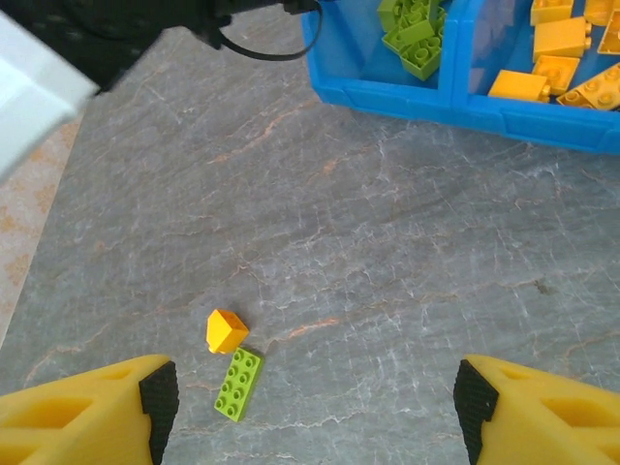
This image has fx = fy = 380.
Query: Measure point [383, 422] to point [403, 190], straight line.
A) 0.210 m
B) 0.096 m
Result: A
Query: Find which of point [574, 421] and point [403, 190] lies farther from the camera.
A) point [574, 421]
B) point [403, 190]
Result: B
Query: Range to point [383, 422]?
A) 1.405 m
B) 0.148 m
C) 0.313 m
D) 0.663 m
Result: C
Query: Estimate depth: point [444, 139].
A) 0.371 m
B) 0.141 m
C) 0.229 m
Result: A
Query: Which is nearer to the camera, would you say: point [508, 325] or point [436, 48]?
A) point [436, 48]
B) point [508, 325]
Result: B
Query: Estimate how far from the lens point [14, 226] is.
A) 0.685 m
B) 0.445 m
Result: A
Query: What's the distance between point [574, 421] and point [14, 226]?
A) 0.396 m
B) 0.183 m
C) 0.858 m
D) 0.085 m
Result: C
